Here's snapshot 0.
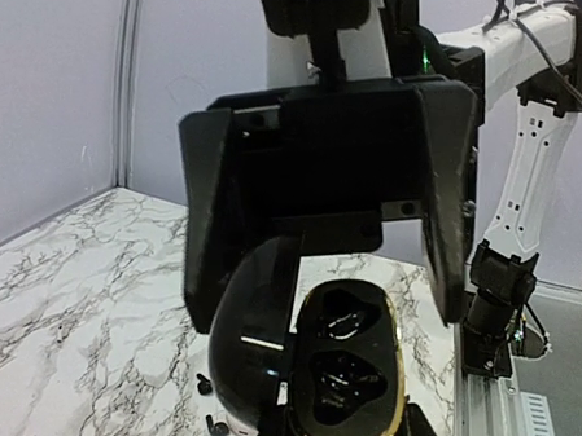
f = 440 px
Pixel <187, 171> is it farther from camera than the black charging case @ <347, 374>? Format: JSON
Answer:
{"value": true}
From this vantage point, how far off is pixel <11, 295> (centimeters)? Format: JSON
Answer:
{"value_cm": 51.6}
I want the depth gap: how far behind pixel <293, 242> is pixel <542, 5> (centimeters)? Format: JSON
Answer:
{"value_cm": 23.7}
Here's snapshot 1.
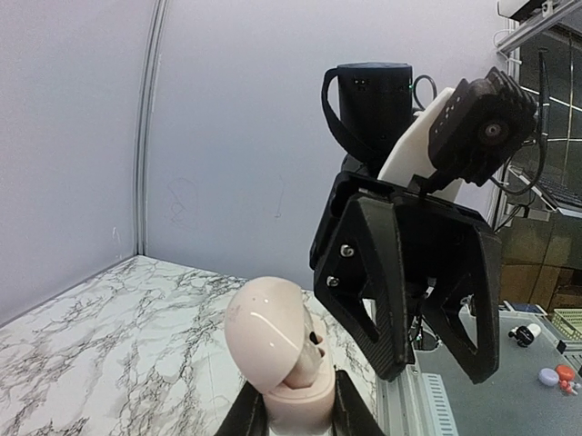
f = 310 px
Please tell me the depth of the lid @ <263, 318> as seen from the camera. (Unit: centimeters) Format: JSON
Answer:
{"value_cm": 7.3}
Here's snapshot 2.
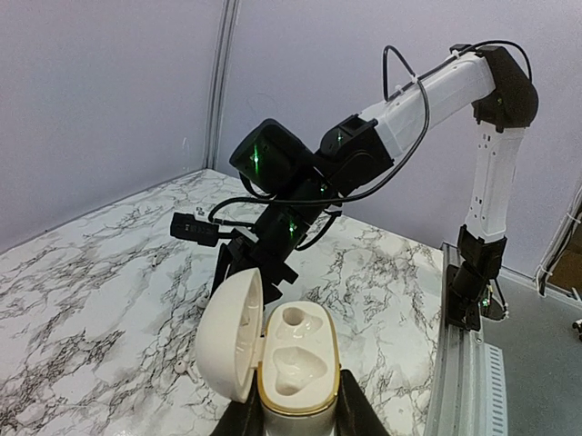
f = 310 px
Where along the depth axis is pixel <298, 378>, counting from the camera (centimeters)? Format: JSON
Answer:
{"value_cm": 7.7}
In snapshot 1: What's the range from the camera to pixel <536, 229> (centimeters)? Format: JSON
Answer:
{"value_cm": 216.6}
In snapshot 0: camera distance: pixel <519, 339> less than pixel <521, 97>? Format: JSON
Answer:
{"value": false}
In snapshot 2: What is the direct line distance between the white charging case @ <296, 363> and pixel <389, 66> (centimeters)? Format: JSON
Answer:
{"value_cm": 71.7}
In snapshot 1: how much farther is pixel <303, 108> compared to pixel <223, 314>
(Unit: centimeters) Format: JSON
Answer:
{"value_cm": 12.3}
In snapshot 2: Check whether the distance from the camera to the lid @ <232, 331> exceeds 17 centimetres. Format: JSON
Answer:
{"value": false}
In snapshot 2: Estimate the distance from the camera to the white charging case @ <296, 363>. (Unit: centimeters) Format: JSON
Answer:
{"value_cm": 8.1}
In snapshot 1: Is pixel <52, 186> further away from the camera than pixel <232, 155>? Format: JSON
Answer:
{"value": false}
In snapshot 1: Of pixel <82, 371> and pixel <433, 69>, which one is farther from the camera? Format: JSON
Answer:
{"value": "pixel <433, 69>"}
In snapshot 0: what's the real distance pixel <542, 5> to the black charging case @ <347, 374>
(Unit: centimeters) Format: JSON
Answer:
{"value_cm": 42.7}
